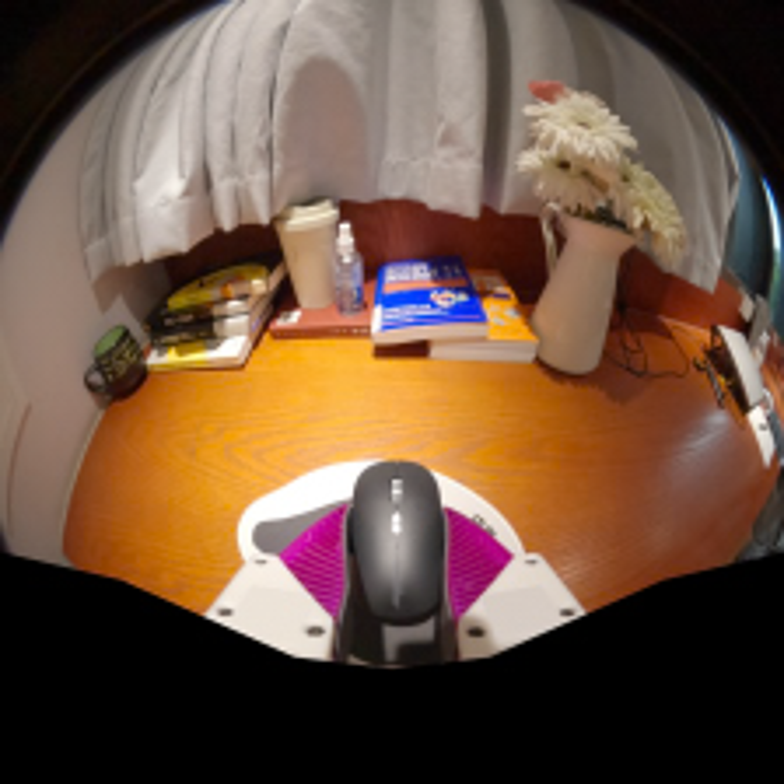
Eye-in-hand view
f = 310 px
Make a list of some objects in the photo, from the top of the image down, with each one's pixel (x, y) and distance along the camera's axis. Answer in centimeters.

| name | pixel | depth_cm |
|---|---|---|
| white flower | [558, 180] | 21.6 |
| beige travel cup | [306, 232] | 35.4 |
| clear spray bottle | [351, 267] | 38.3 |
| yellow book | [243, 278] | 40.2 |
| blue book | [414, 299] | 41.6 |
| white pitcher vase | [572, 316] | 34.4 |
| red book | [288, 323] | 43.4 |
| yellow book | [509, 330] | 39.1 |

